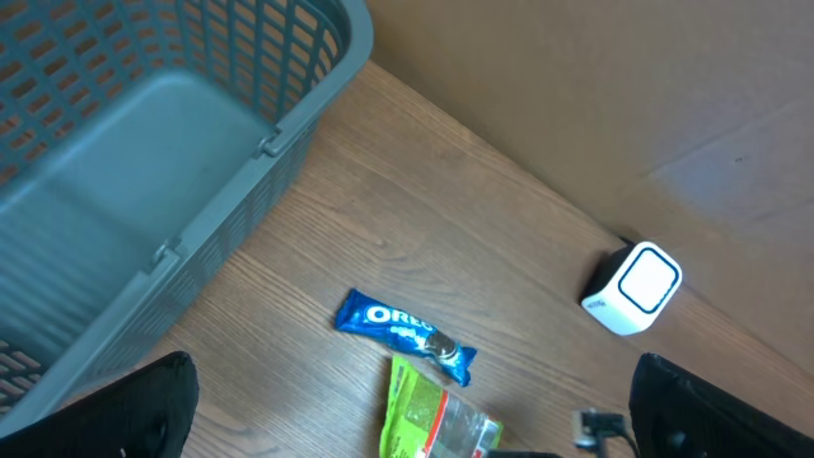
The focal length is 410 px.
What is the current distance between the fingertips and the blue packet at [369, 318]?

Measured from the fingertips, the blue packet is 43.0 cm away.

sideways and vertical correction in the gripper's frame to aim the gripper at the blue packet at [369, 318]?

The sideways and vertical offset from the gripper's axis to the blue packet at [369, 318] is 5.0 cm to the left and 25.3 cm down.

